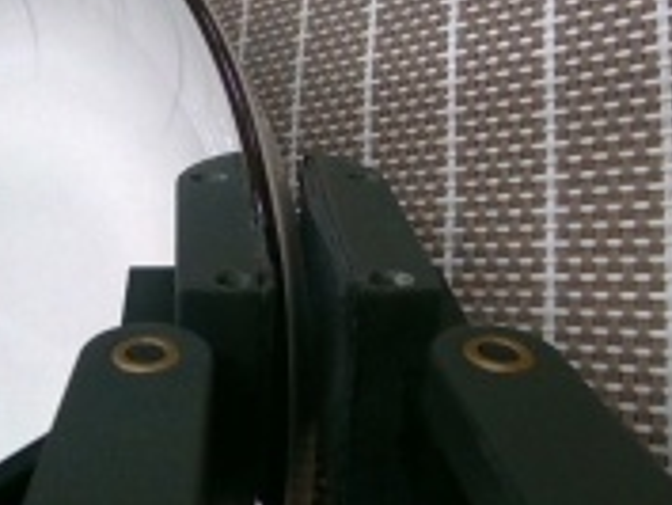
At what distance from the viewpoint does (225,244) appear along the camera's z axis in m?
0.073

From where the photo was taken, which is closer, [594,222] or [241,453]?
[241,453]

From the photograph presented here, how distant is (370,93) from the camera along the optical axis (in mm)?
118

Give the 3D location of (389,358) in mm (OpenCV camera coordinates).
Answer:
(4, 9, 72)

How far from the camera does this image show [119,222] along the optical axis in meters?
0.130

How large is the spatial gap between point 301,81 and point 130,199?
3.3 centimetres

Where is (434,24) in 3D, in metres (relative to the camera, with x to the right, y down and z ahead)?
(0.013, -0.031, 0.113)

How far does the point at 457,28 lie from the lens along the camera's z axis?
4.39 inches

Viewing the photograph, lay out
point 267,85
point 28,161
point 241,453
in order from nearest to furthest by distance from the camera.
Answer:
point 241,453 → point 267,85 → point 28,161

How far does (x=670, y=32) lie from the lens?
0.096 meters

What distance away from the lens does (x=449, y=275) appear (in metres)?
0.107

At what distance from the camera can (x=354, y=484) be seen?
78 millimetres

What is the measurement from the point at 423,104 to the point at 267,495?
59 millimetres

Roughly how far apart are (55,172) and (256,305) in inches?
3.73

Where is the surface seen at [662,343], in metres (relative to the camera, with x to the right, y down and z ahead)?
(0.033, 0.009, 0.093)

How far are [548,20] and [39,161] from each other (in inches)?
3.80

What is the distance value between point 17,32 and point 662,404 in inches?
4.96

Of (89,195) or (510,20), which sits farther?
(89,195)

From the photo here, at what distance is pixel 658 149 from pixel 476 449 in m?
0.050

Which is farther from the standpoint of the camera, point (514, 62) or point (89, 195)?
point (89, 195)

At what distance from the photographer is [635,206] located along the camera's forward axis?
3.78 inches

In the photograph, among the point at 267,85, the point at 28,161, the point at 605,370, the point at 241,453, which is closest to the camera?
the point at 241,453

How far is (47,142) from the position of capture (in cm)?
15.2
